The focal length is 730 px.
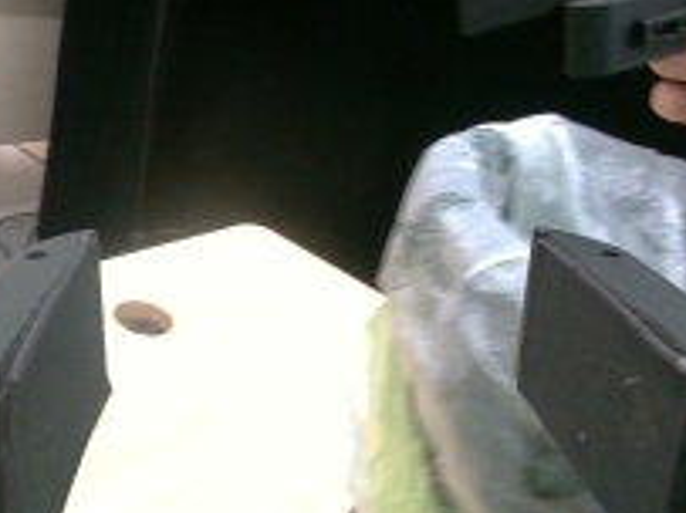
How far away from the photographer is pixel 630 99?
1234 millimetres

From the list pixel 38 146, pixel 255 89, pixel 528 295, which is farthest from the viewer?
pixel 38 146

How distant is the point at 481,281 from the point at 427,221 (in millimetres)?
30

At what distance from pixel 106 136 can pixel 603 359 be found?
65.30 inches

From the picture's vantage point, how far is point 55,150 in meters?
1.517

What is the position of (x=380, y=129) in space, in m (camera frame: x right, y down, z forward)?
(0.070, -0.256, 1.489)

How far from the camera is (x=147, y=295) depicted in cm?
60.4

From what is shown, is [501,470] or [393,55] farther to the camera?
[393,55]

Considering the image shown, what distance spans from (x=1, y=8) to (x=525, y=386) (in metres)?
1.748

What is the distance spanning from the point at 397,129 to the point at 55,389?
4.659 ft

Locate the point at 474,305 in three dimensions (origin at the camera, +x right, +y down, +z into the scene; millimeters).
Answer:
(24, 9, 144)

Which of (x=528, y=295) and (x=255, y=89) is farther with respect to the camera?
(x=255, y=89)

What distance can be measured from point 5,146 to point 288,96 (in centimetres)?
80.6

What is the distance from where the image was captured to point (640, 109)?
1229 millimetres

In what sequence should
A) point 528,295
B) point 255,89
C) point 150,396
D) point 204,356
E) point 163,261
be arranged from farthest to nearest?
1. point 255,89
2. point 163,261
3. point 204,356
4. point 150,396
5. point 528,295

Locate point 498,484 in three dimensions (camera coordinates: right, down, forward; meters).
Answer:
(0.028, 0.042, 0.141)

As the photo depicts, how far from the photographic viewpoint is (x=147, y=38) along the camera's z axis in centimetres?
153.6

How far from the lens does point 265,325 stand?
62.5cm

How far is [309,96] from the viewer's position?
1554 millimetres

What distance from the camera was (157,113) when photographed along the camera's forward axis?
1.673m

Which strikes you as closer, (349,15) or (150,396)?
(150,396)

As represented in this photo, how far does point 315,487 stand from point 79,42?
48.77 inches

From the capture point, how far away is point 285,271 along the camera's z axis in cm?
73.0
